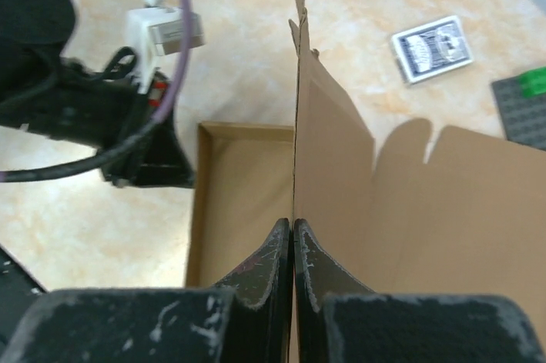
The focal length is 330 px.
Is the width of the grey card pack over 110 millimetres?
No.

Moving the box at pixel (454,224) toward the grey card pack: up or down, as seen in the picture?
Up.

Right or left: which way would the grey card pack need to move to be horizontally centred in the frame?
Left.

